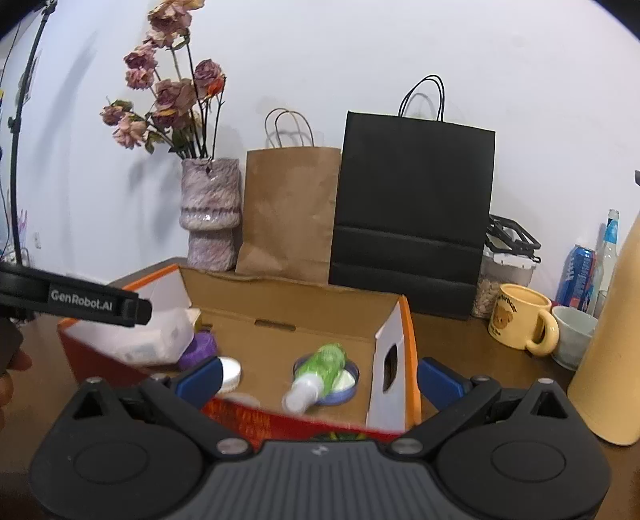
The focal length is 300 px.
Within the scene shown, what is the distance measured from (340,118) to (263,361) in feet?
1.589

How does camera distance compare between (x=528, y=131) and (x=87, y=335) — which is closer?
(x=87, y=335)

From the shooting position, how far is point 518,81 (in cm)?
39.5

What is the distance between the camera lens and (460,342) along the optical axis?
40.5 centimetres

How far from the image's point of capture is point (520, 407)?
6.4 cm

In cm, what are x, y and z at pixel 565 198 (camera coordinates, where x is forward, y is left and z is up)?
(45.0, -51.6, 19.2)

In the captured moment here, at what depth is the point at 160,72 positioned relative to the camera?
577 millimetres

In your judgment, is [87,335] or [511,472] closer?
[511,472]

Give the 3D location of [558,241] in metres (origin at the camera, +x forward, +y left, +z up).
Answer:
(0.484, -0.510, 0.102)

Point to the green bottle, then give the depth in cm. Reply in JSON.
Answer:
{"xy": [324, 364], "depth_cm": 25.7}

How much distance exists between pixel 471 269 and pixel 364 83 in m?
0.419

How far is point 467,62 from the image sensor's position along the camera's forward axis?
0.415m

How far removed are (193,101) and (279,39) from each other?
26.7 centimetres

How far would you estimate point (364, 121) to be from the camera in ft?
1.422

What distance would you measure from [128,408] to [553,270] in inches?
28.40

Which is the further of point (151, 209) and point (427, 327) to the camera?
point (151, 209)

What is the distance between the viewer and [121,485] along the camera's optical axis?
0.118 ft

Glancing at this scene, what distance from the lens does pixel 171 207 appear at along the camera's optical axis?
0.707 m
